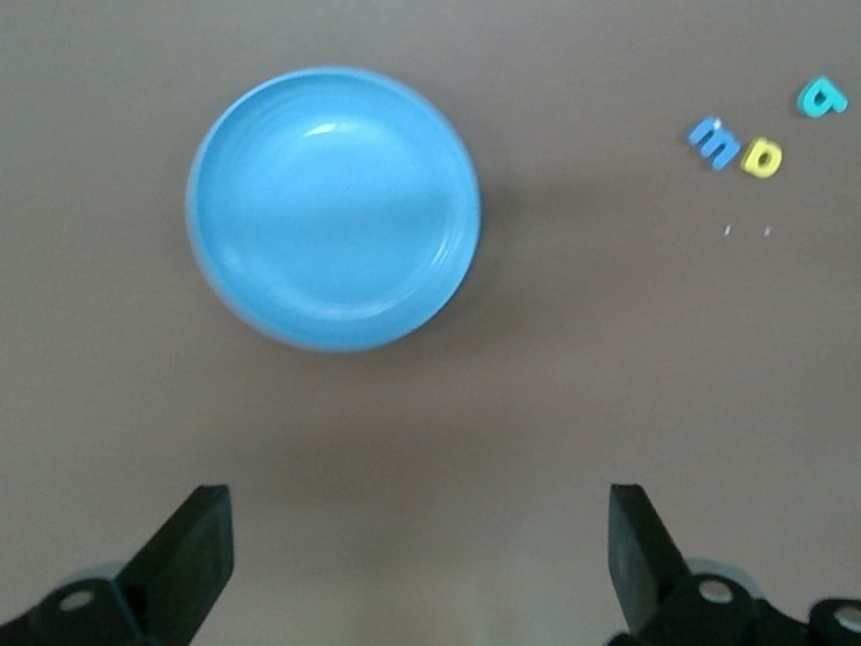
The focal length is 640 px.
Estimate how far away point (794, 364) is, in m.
0.528
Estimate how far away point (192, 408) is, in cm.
49.9
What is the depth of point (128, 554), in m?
0.529
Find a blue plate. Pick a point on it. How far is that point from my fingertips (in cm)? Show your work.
Where the fingertips would meet: pixel (422, 498), depth ≈ 16.4 cm
Blue plate: pixel (334, 195), depth ≈ 45.7 cm
Ahead = object depth − fingertip depth = 45.7 − 16.4 = 29.3 cm
Right of the fingertips ≈ -8.1 cm
Down from the fingertips ≈ -10.6 cm
Distance = √(ahead² + right² + down²) = √(29.3² + (-8.1)² + (-10.6)²) = 32.2 cm
